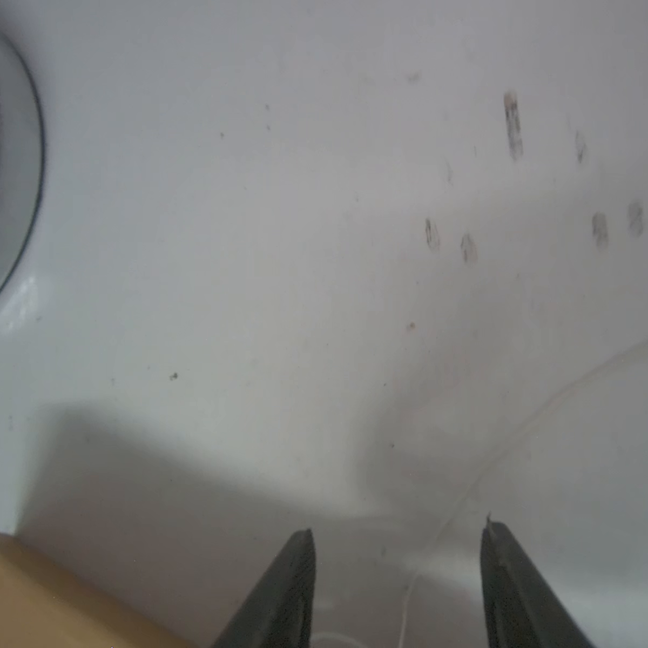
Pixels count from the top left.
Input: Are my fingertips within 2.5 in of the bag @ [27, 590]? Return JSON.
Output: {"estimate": false}
